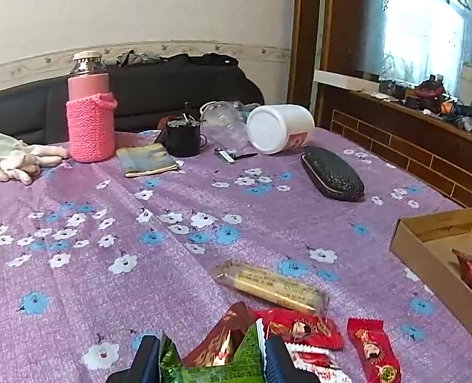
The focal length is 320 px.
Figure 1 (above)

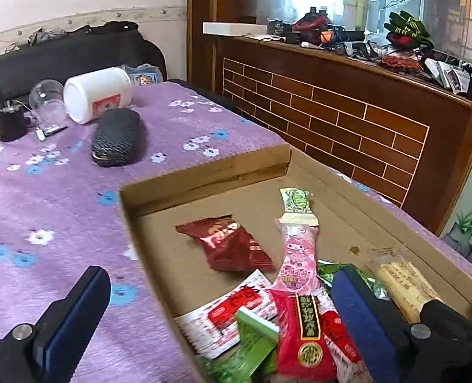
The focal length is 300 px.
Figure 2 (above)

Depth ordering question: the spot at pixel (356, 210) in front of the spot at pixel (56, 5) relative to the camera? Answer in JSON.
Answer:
{"answer": true}
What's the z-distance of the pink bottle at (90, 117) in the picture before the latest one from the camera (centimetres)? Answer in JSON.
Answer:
{"answer_cm": 47.0}
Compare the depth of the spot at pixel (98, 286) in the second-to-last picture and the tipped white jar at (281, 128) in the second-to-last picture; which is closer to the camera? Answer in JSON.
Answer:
{"answer": "spot at pixel (98, 286) in the second-to-last picture"}
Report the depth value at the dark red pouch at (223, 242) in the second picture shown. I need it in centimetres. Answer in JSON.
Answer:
{"answer_cm": 21.3}
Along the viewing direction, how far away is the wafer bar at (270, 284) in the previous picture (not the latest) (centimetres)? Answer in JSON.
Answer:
{"answer_cm": 24.0}
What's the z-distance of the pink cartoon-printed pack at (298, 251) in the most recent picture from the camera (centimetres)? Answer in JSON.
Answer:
{"answer_cm": 22.2}
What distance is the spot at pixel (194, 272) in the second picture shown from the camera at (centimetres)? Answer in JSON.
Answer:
{"answer_cm": 22.7}
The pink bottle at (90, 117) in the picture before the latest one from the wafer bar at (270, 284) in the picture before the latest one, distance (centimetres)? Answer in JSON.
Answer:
{"answer_cm": 39.6}
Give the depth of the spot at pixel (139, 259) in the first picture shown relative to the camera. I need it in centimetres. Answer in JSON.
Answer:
{"answer_cm": 27.4}
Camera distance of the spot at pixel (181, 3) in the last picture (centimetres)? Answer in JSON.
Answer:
{"answer_cm": 160.5}
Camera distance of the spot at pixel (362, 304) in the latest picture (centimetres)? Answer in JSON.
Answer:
{"answer_cm": 8.4}
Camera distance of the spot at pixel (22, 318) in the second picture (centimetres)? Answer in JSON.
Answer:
{"answer_cm": 16.6}
